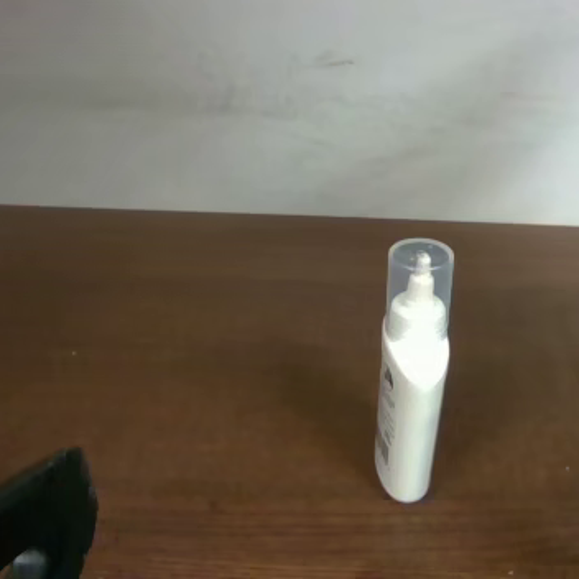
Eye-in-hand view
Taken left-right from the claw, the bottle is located 27 millimetres right.
